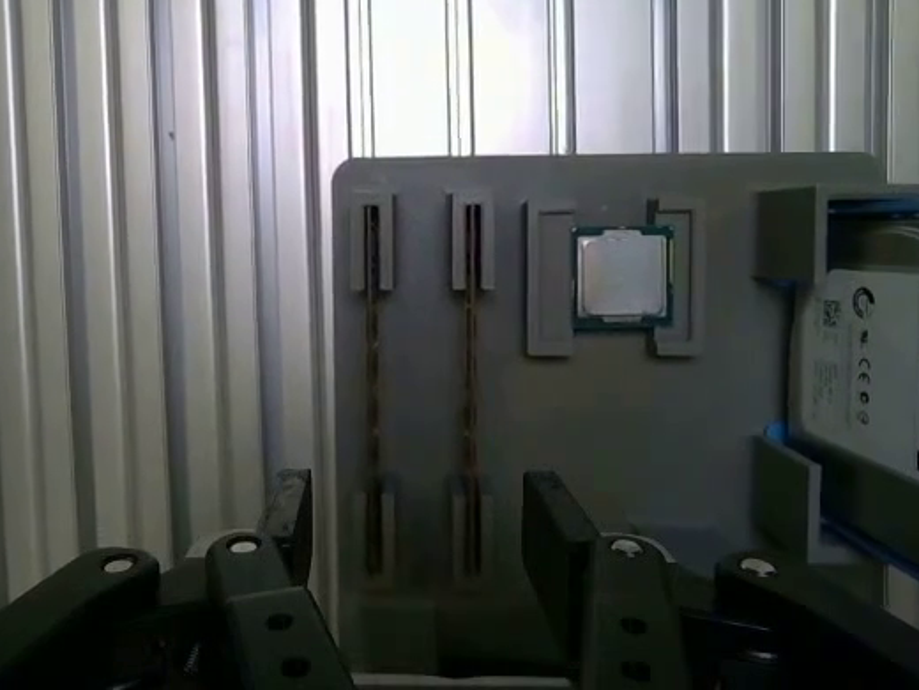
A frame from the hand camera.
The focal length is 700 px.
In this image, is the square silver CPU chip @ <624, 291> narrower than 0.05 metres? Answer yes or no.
Yes.
